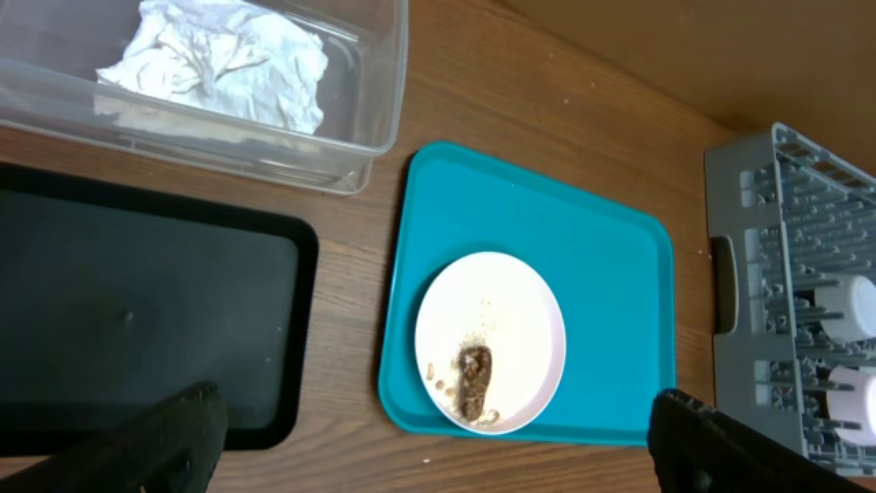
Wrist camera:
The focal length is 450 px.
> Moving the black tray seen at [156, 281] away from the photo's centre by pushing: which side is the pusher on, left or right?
right
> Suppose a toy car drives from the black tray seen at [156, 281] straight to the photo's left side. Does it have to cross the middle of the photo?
no
